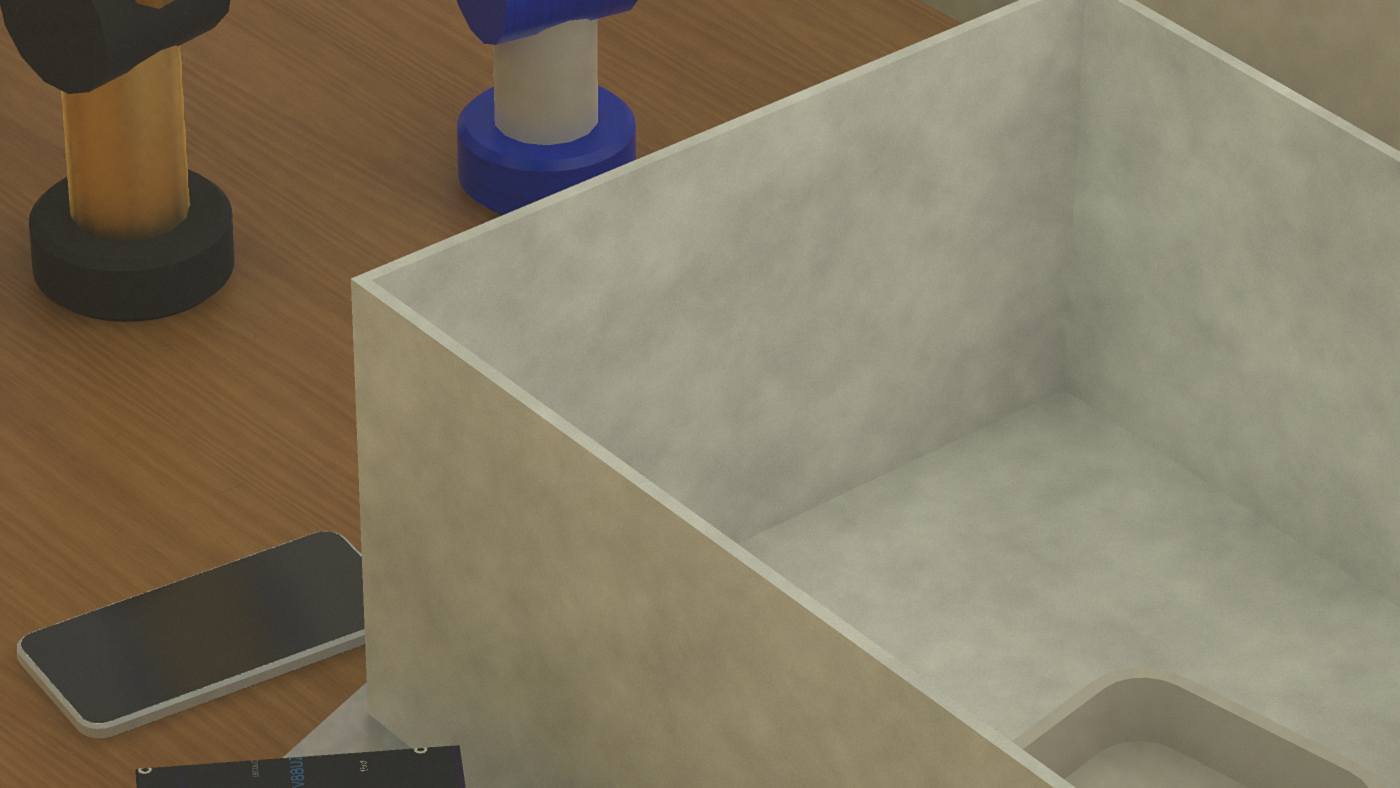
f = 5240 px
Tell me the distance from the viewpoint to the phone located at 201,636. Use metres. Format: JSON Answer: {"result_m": 2.26}
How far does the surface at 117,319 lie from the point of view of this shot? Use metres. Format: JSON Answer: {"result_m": 2.48}
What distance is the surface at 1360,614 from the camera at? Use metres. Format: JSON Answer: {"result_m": 2.29}
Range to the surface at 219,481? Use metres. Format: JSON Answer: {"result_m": 2.37}
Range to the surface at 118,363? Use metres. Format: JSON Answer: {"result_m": 2.45}
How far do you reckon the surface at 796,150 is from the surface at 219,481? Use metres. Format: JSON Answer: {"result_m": 0.33}
